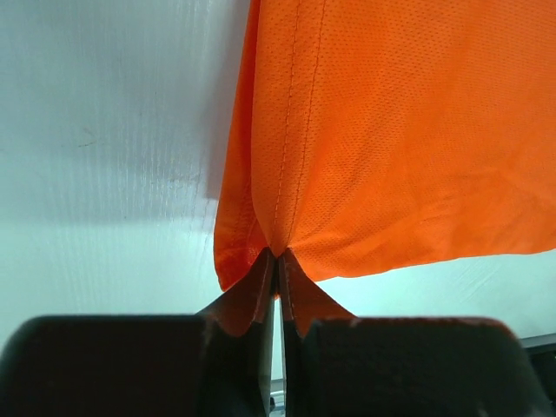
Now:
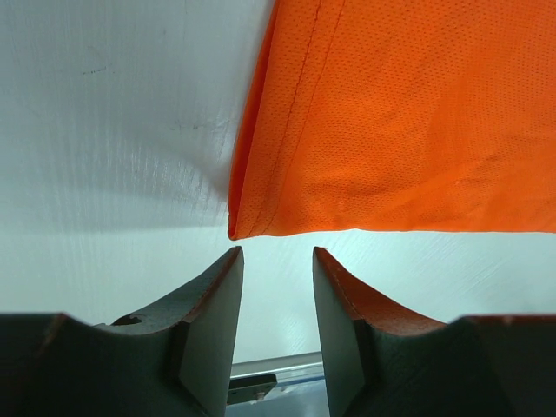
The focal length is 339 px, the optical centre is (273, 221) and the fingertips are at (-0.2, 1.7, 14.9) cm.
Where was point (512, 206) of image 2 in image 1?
[473, 234]
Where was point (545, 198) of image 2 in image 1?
[503, 223]
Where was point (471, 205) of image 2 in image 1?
[437, 239]
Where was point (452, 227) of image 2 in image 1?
[424, 260]
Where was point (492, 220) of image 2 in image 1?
[458, 248]
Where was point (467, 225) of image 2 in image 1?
[437, 256]
